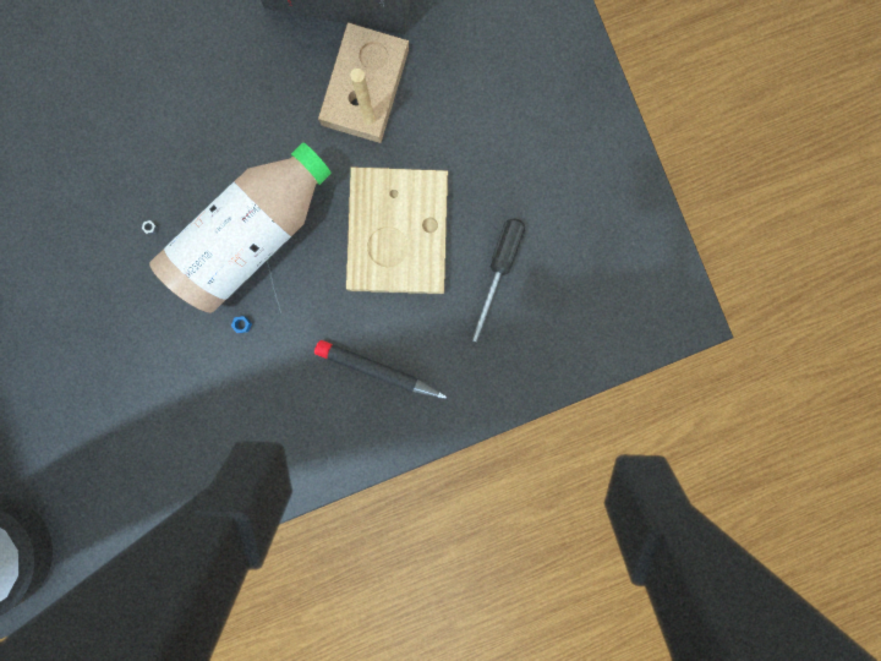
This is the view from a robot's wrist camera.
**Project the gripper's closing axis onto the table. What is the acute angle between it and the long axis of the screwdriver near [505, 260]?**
About 72 deg.

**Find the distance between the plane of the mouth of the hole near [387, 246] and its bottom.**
About 0.003 m.

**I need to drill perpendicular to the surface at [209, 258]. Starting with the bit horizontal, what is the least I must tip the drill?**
About 67 deg.

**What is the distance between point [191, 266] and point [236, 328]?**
About 0.067 m.

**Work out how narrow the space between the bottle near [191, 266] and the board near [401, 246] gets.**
About 0.016 m.

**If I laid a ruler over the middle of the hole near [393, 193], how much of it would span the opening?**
About 0.007 m.

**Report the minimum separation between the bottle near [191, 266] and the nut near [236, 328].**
About 0.015 m.

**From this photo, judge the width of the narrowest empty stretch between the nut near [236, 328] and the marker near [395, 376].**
About 0.059 m.

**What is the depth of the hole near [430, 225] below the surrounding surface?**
About 0.006 m.

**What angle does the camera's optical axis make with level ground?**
About 88 deg.

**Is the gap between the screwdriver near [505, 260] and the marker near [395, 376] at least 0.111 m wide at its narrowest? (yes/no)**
No.

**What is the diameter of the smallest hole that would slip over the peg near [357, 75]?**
About 0.010 m.

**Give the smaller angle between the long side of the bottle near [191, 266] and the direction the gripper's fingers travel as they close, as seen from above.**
About 47 deg.

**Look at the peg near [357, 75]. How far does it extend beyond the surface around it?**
About 0.061 m.

